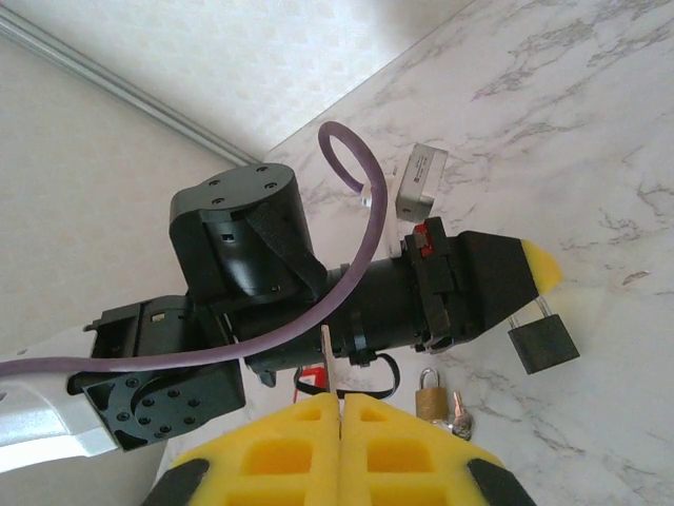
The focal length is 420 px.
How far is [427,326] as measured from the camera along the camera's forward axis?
22.3 cm

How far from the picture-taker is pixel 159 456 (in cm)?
74.5

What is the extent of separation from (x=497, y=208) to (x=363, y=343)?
0.19 metres

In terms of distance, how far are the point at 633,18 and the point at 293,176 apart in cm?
31.1

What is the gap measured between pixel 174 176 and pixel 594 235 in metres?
0.79

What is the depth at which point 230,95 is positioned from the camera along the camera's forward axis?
772mm

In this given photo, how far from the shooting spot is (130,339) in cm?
22.8

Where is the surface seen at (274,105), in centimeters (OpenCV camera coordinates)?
(-11.7, -28.1, 77.3)

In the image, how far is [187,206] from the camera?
19.9 cm

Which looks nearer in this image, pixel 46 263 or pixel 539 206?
pixel 539 206

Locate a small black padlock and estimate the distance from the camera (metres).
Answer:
[544, 339], 0.257 metres

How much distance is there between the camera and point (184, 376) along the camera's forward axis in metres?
0.21

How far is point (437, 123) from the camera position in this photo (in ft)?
1.52

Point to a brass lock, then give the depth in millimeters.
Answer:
(429, 399), 311 millimeters

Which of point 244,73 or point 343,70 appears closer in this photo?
point 343,70

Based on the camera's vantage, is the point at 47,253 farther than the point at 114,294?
No

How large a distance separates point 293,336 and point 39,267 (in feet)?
2.25

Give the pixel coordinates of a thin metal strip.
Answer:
(324,355)

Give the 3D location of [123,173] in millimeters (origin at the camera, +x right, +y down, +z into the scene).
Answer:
(-413, -161, 798)

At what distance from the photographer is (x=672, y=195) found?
0.25 m
